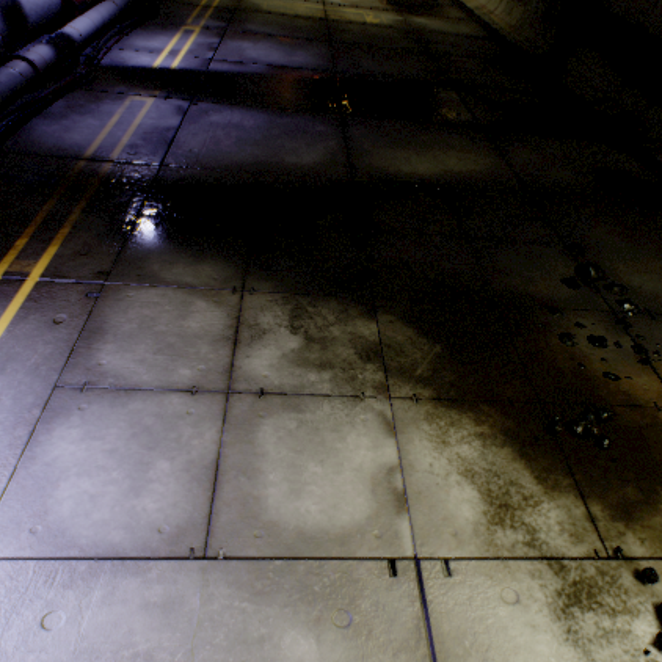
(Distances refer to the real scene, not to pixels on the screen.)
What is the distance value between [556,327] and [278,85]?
429 cm

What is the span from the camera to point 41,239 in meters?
3.01

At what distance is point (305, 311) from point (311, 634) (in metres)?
1.59

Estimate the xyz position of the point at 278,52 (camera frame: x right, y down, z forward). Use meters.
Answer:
(-0.70, -3.69, 6.62)

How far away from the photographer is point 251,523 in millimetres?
1861

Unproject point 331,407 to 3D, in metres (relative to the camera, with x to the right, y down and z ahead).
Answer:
(0.00, 0.35, 2.30)

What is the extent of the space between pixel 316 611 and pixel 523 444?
116 cm

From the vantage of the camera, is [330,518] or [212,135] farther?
[212,135]

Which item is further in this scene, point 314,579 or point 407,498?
point 407,498

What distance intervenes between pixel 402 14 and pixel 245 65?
509 centimetres

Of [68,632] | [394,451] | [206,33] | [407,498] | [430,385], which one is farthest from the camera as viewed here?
[206,33]

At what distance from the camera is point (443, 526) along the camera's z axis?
1.93 meters

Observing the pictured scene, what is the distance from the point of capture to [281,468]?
204cm

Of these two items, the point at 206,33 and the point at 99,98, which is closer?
the point at 99,98

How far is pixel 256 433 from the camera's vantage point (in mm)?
2152

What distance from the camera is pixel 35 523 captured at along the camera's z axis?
178 centimetres

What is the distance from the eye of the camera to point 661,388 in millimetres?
2626

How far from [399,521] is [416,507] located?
10 cm

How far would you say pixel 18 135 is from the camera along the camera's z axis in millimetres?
3995

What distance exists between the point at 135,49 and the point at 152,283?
15.4ft

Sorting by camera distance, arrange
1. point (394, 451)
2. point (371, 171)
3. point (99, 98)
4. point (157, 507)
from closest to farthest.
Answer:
point (157, 507) → point (394, 451) → point (371, 171) → point (99, 98)

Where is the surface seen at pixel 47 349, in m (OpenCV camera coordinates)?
(-1.34, 0.08, 2.38)

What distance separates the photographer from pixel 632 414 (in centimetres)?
246
